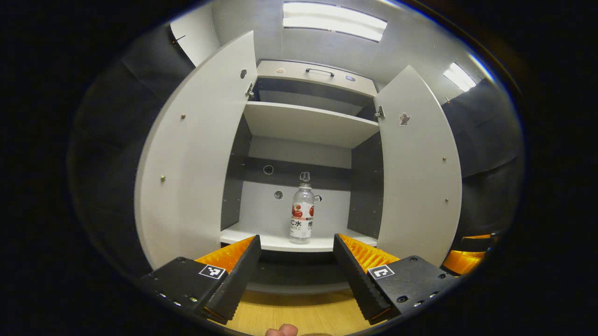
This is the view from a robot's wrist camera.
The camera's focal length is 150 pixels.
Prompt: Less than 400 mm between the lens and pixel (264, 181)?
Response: No

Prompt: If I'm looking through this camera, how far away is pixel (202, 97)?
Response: Maybe 172 mm.

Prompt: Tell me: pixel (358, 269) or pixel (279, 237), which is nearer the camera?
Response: I'd say pixel (358, 269).

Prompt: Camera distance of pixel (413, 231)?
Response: Roughly 239 mm.

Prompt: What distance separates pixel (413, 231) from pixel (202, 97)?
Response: Somewhere around 512 mm.

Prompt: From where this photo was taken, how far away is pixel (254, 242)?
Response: Approximately 133 mm.

